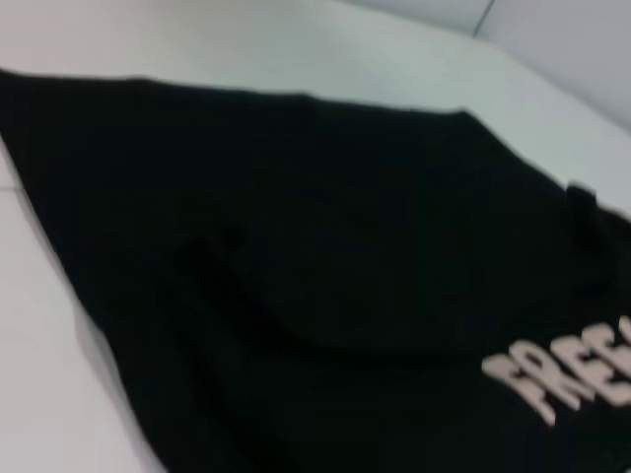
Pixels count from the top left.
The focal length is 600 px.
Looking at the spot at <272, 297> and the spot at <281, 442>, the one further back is the spot at <272, 297>.
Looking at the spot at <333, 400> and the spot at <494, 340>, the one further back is the spot at <494, 340>.
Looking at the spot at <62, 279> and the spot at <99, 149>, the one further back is the spot at <99, 149>.
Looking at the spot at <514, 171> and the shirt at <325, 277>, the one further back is the spot at <514, 171>.
